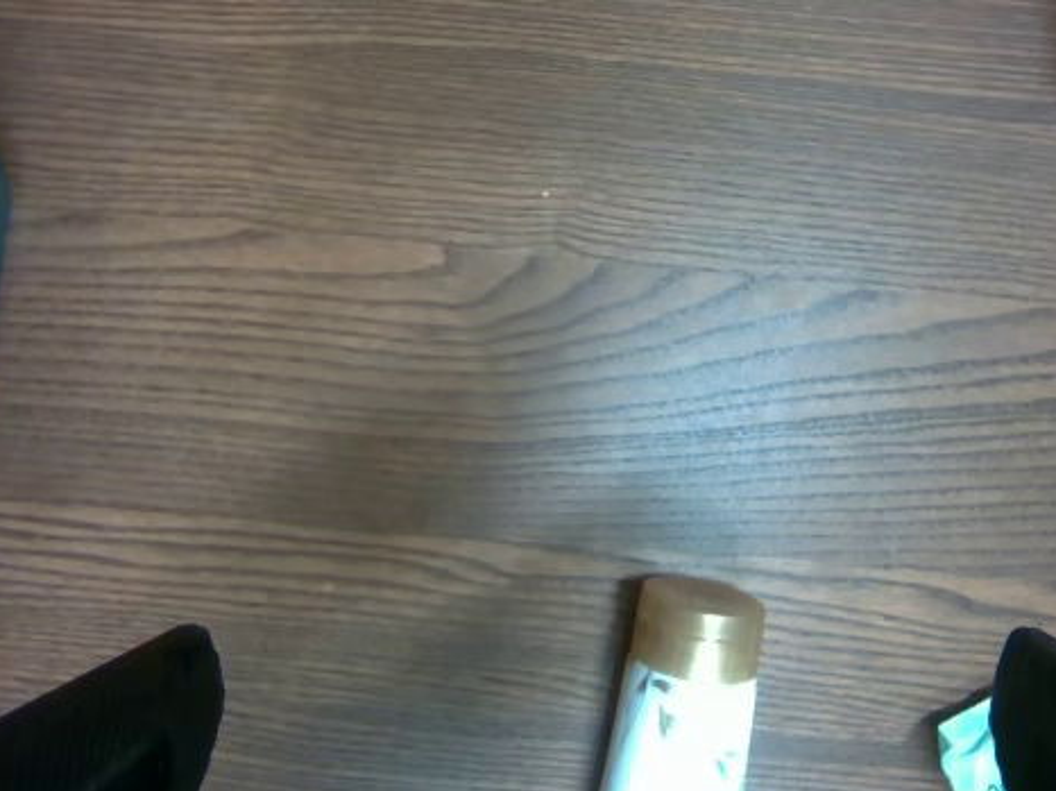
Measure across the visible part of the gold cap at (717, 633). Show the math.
Actual size ≈ 4.5 cm
Opposite edges: (638, 619), (761, 641)
Apparent size = √((761 − 638)² + (641 − 619)²) = 125 px
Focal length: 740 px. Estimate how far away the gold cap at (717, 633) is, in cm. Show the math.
Distance = focal length × actual size ÷ apparent size = 740 × 4.5 ÷ 125 = 26.6 cm
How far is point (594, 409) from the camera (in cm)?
30.9
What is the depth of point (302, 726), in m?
0.297
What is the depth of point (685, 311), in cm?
31.3
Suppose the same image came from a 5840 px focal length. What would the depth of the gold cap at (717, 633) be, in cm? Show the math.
Distance = focal length × actual size ÷ apparent size = 5840 × 4.5 ÷ 125 = 210.2 cm
